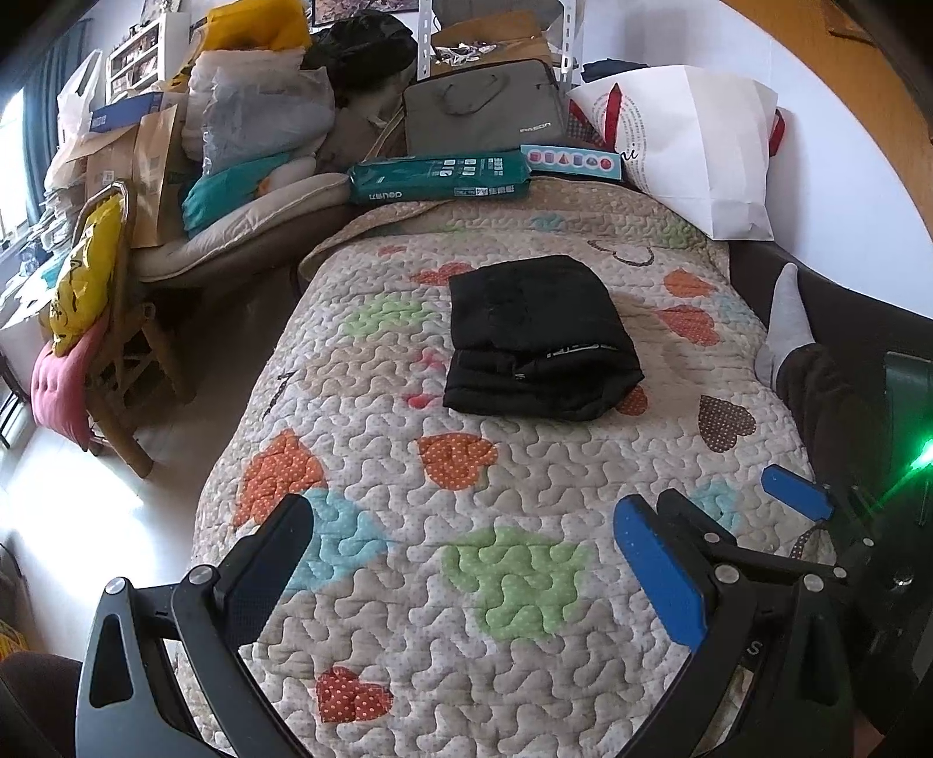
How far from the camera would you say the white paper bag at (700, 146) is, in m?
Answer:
0.397 meters
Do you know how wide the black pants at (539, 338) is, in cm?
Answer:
16.2 centimeters
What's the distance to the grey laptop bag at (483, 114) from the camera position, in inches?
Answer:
25.6 inches
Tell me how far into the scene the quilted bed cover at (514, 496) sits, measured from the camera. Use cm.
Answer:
25.0 centimeters
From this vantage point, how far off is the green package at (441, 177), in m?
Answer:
0.549 meters
